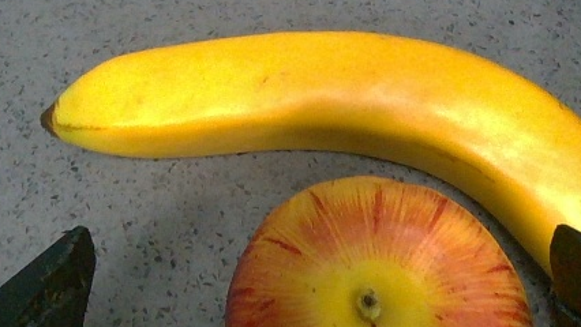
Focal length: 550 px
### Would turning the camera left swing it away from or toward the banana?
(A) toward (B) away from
(B) away from

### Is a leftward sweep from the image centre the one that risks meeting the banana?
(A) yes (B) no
(B) no

